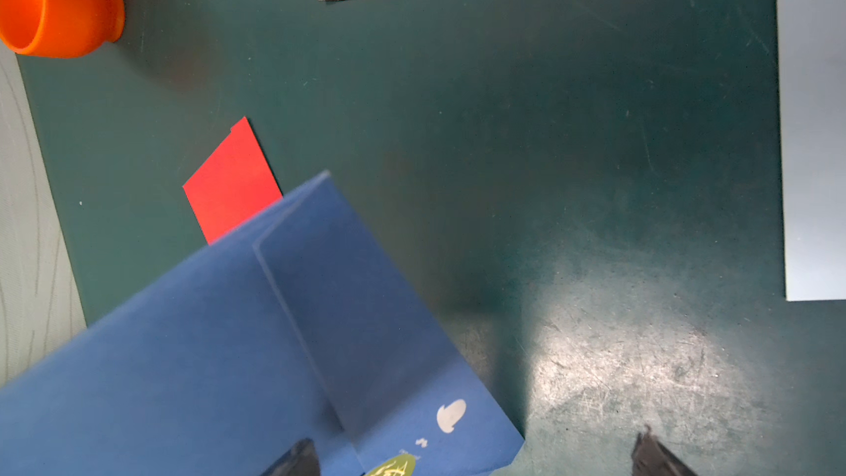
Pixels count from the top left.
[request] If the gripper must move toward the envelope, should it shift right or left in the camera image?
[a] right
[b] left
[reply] [b] left
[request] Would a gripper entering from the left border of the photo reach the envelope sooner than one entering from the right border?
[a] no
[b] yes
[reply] [b] yes
